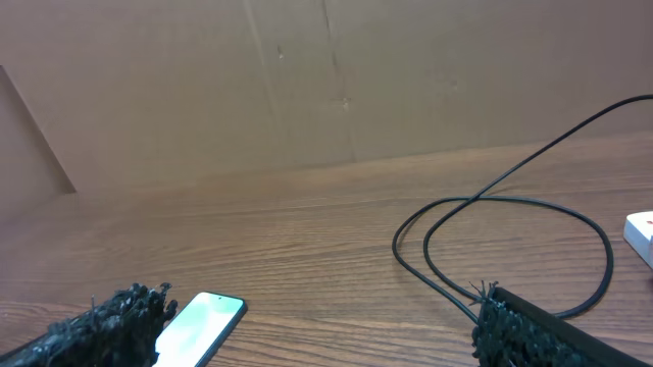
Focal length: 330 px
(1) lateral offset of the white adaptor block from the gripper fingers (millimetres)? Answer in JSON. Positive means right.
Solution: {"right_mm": 284}
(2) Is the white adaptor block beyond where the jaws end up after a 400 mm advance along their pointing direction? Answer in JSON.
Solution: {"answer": false}
